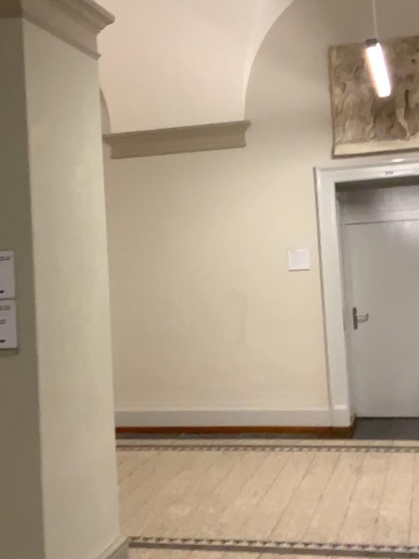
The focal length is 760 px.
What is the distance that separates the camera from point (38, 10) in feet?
11.5

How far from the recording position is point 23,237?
329 centimetres

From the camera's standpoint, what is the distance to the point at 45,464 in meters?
3.37

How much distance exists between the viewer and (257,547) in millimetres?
4532

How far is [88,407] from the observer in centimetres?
380

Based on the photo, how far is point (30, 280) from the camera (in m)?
3.31

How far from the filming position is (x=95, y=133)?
13.3ft

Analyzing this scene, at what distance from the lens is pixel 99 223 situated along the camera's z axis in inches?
156
